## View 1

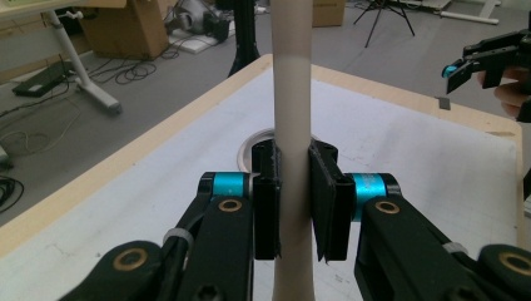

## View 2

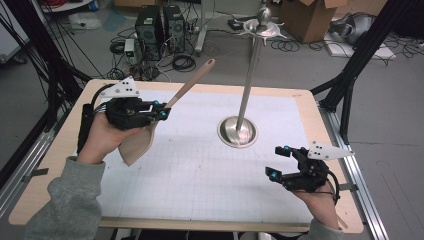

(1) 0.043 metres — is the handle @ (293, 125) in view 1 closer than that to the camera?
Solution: no
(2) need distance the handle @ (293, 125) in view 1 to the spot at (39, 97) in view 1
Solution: roughly 2.18 metres
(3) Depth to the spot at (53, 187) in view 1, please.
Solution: roughly 1.18 metres
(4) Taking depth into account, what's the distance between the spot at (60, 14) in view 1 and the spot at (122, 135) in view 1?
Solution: roughly 0.83 metres
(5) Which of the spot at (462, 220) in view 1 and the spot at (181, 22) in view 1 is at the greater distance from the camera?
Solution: the spot at (181, 22) in view 1
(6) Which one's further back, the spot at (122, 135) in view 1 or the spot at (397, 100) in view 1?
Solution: the spot at (122, 135) in view 1
